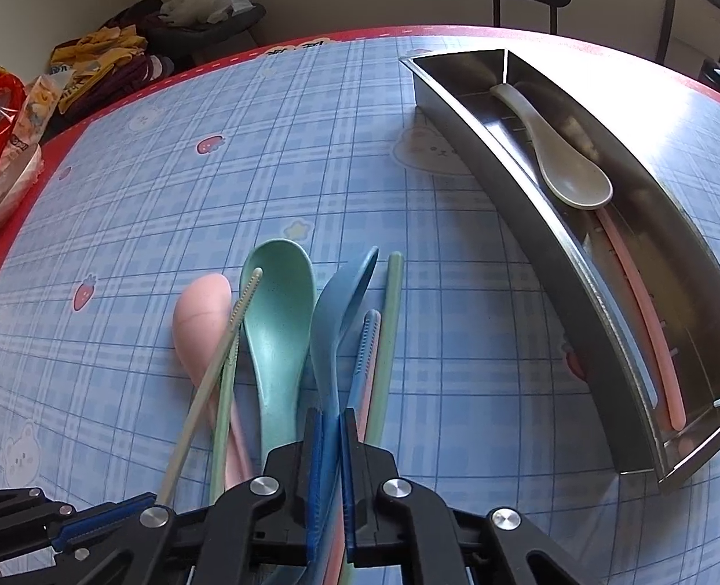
- the spot at pixel (416,329) camera range (centimeters): 15.9
- which farther the spot at pixel (197,71) or the blue spoon at (339,312): spot at pixel (197,71)
- more remote of the steel tray at (551,242) and the spot at pixel (419,72): spot at pixel (419,72)
- deeper of the spot at pixel (138,130) and the spot at pixel (200,326): spot at pixel (138,130)
- depth of the spot at pixel (110,132) (centimeters): 34.9
